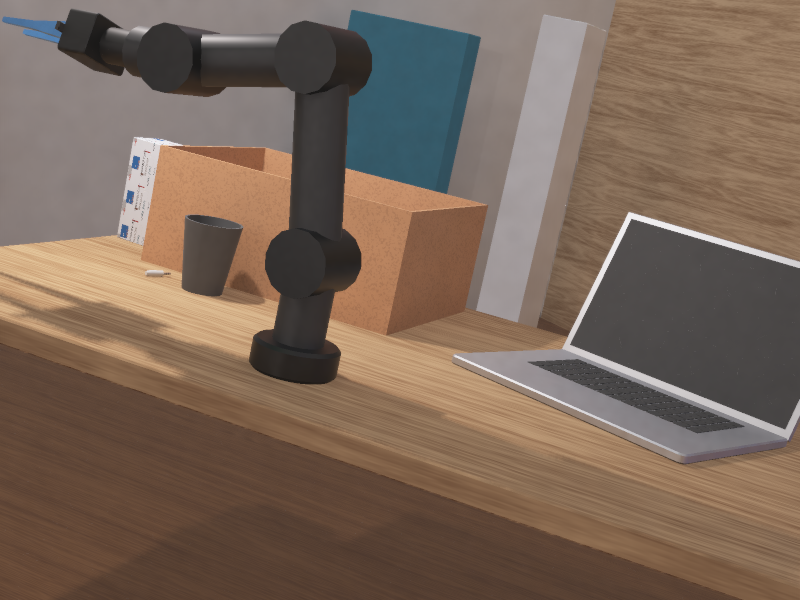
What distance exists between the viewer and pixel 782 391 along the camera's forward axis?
155.6 cm

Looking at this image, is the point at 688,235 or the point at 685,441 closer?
the point at 685,441

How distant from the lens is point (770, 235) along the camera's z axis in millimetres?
4729

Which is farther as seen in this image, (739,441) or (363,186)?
(363,186)

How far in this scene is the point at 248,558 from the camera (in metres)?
2.57

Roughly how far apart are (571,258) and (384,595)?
130.94 inches

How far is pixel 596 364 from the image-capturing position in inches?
67.53

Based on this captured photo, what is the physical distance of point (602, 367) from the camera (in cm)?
170.5

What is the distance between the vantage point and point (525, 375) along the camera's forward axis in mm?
1566

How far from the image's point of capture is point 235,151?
6.456 feet

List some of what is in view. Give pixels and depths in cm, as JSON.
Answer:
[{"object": "cup", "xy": [208, 253], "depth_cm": 166.1}]

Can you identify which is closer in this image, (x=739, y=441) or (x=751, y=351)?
(x=739, y=441)

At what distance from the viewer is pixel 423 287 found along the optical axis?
1.75 meters

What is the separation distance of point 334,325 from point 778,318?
0.57 meters

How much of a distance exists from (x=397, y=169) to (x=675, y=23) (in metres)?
1.44

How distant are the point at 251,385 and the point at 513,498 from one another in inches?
12.51

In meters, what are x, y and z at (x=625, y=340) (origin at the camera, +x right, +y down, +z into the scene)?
(0.309, 0.055, 1.713)

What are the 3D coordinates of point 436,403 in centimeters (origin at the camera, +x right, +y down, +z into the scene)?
(4.1, 11.6, 140.0)
